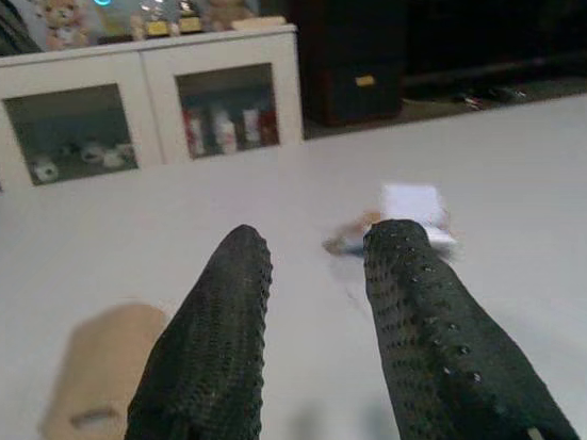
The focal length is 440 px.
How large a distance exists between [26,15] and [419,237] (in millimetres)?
1252

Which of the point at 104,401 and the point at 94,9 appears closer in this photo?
the point at 104,401

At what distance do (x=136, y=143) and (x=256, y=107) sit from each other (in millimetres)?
300

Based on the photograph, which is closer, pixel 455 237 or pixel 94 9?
pixel 455 237

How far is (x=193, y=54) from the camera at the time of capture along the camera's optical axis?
37.46 inches

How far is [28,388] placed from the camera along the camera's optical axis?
0.253 metres

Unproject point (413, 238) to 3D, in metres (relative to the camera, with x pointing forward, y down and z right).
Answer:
(0.087, 0.004, 0.024)

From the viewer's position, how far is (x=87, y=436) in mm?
215

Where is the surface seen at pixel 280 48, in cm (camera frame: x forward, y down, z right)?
(100.6, -40.0, -3.0)

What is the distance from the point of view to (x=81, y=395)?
23.9cm

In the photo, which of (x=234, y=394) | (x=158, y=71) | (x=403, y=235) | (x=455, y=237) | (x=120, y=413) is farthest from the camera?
(x=158, y=71)

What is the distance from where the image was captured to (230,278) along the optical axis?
76 mm

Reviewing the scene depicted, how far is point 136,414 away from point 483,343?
0.160 feet

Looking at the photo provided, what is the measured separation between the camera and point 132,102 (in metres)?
0.945

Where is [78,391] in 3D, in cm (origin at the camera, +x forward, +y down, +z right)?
(24.2, 9.7, -12.1)

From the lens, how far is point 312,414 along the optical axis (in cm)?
22.0

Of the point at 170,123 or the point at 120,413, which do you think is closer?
the point at 120,413

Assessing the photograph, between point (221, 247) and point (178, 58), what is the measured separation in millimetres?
954

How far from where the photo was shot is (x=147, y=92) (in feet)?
3.108

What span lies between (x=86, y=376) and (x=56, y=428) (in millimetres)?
33

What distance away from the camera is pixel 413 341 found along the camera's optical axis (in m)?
0.069

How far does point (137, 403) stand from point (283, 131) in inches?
41.41

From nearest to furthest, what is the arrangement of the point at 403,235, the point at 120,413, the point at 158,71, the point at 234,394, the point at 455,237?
the point at 234,394, the point at 403,235, the point at 120,413, the point at 455,237, the point at 158,71
